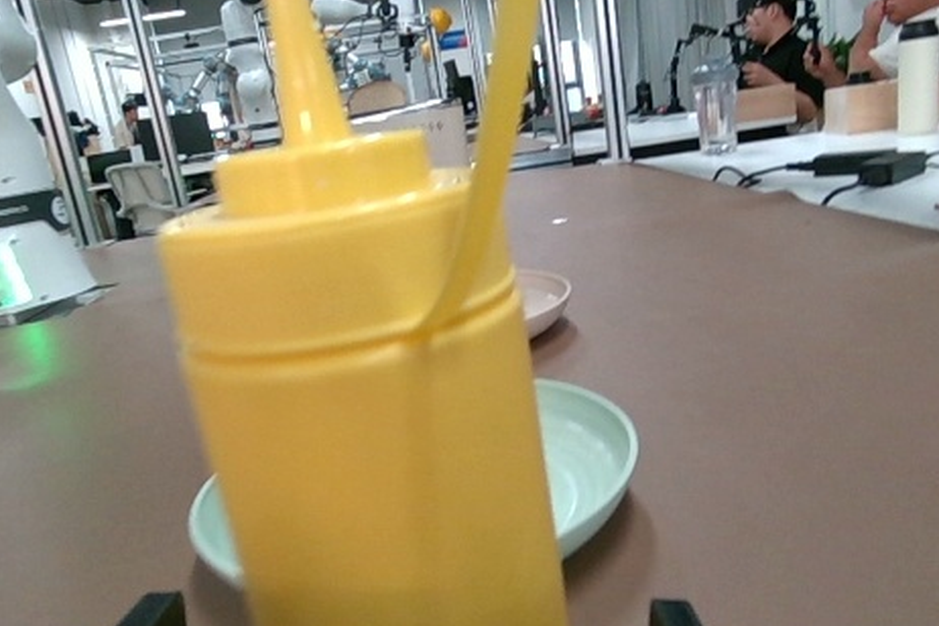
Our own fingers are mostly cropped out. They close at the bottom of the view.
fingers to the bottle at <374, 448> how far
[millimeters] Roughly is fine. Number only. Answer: 61
